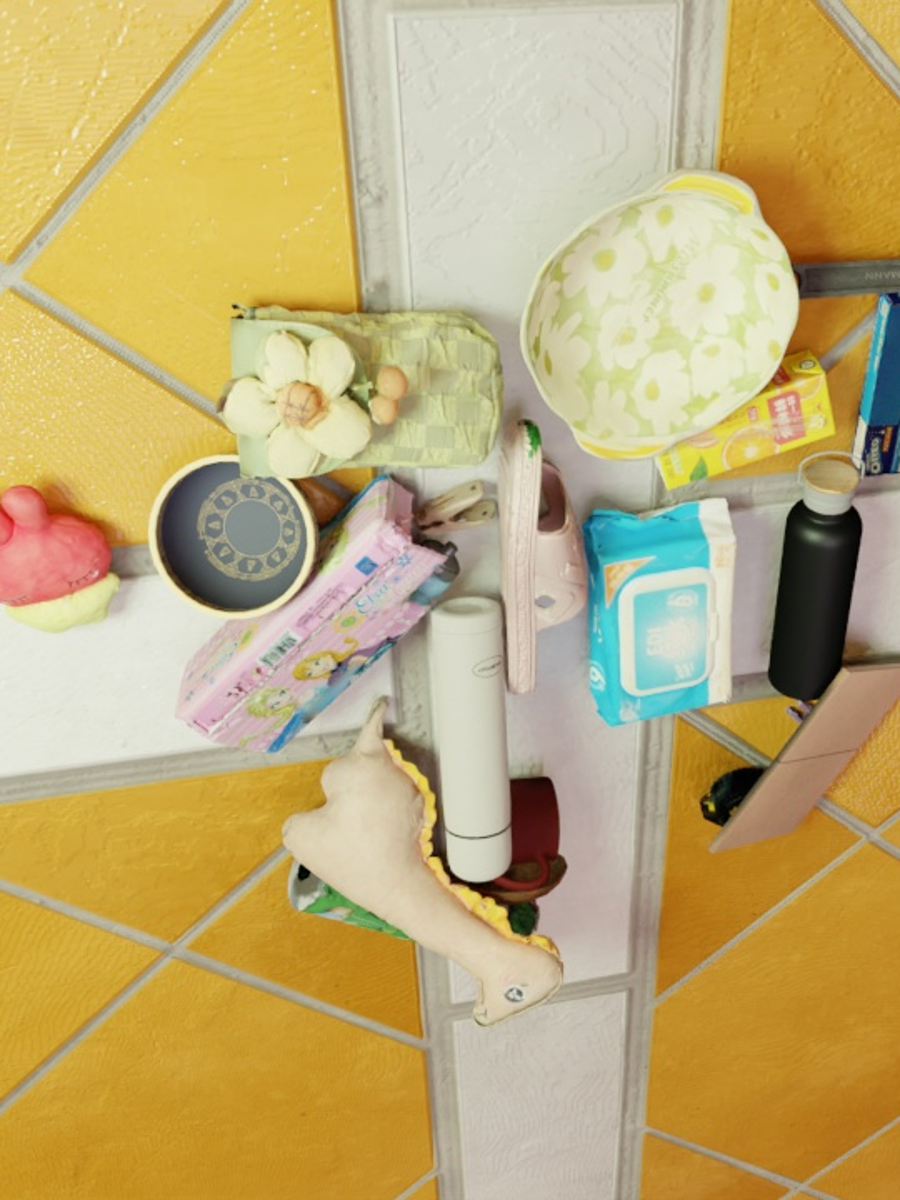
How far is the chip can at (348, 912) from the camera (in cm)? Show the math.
Opposite edges: (288, 890), (534, 931)
Physical size across the line of sight ≈ 22.2 cm
Size in pixels = √((534 - 288)² + (931 - 890)²) = 249 px
Focal length ≈ 1530 px
Distance = focal length · physical size / size in pixels = 1530 · 22.2 / 249 = 136.4 cm
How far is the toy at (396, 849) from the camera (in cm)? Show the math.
Opposite edges: (329, 763), (507, 1019)
Physical size across the line of sight ≈ 25.5 cm
Size in pixels = √((507 - 329)² + (1019 - 763)²) = 312 px
Distance = focal length · physical size / size in pixels = 1530 · 25.5 / 312 = 125.0 cm
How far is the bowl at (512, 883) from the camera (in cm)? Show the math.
Opposite edges: (456, 883), (567, 863)
Physical size across the line of sight ≈ 9.8 cm
Size in pixels = √((567 - 456)² + (883 - 863)²) = 113 px
Distance = focal length · physical size / size in pixels = 1530 · 9.8 / 113 = 132.7 cm
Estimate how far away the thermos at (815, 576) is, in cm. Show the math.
Opposite edges: (834, 451), (799, 702)
Physical size across the line of sight ≈ 20.4 cm
Size in pixels = √((834 - 799)² + (702 - 451)²) = 253 px
Distance = focal length · physical size / size in pixels = 1530 · 20.4 / 253 = 123.4 cm
